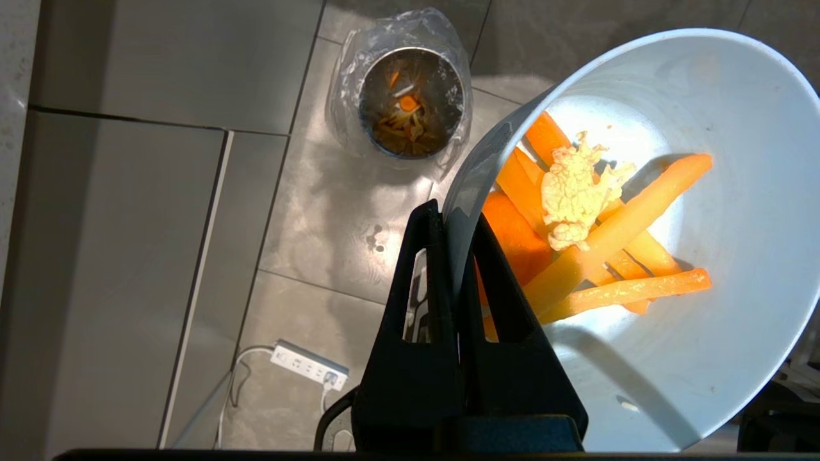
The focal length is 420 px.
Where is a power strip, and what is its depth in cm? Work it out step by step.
Location: (291, 357)
Edge pixels: (274, 349), (345, 381)
Size in pixels = sqrt((345 - 274)**2 + (381 - 349)**2) = 78 px
Actual size ~ 20.8 cm
Distance = focal length * actual size / size in pixels = 420 * 20.8 / 78 = 112.0 cm
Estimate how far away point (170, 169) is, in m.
0.464
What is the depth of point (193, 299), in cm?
65.2
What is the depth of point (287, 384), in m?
1.155
